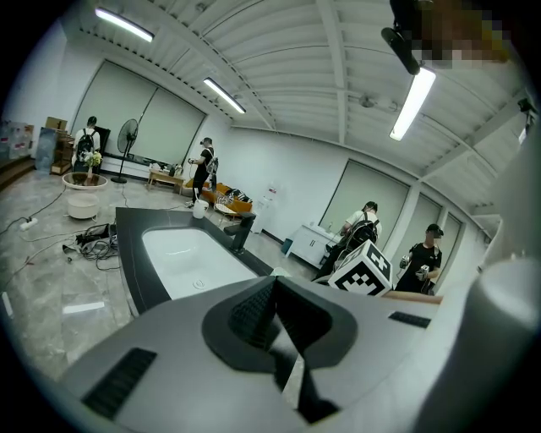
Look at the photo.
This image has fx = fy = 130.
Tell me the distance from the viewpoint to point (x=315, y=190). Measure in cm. 285.2 cm
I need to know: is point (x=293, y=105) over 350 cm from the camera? no
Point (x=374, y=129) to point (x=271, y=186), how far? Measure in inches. 95.3 in
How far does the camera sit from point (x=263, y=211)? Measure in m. 2.952 m
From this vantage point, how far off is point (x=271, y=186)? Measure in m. 2.961 m
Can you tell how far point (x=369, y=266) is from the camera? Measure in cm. 13.5 cm
